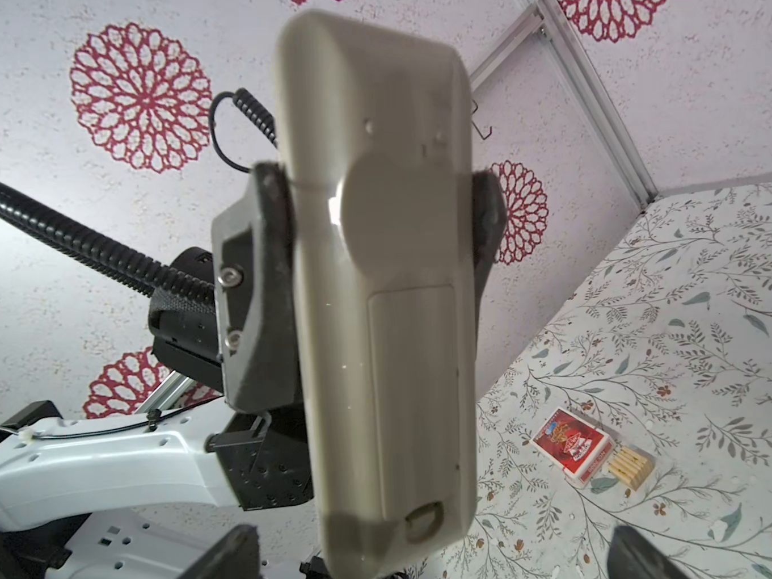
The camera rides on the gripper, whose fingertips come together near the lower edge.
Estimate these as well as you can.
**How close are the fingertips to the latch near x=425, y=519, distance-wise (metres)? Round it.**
About 0.01 metres.

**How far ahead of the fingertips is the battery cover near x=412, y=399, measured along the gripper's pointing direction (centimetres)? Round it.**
About 2 centimetres.

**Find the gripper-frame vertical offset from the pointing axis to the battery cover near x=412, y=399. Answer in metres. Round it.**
Up by 0.03 metres.

